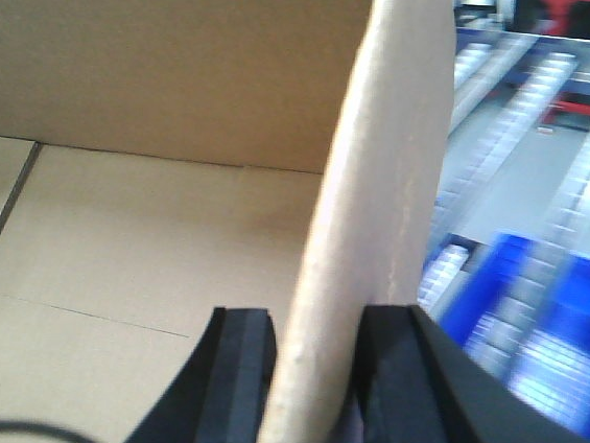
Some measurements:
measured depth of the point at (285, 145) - 316 millimeters.
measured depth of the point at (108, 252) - 376 millimeters.
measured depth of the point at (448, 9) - 193 millimeters.
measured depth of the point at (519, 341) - 571 millimeters.
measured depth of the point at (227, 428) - 76 millimeters.
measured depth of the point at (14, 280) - 395 millimeters.
